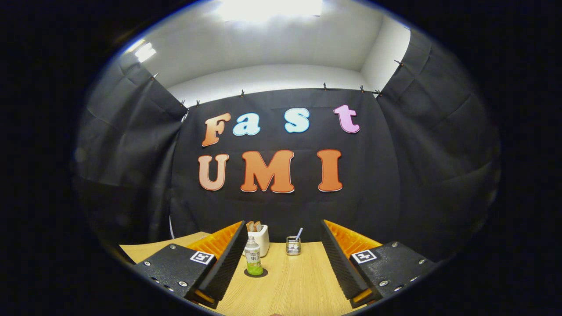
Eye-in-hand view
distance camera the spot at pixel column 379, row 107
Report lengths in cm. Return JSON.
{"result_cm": 96.6}
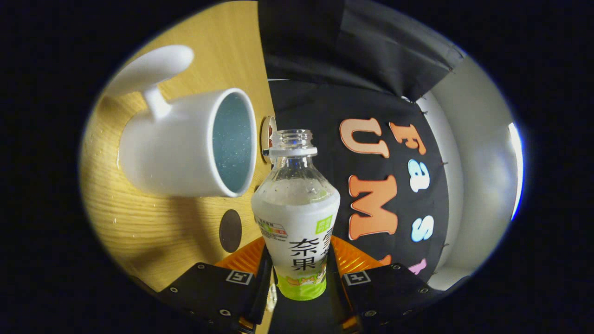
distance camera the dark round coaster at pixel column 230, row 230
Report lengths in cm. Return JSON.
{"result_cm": 19.9}
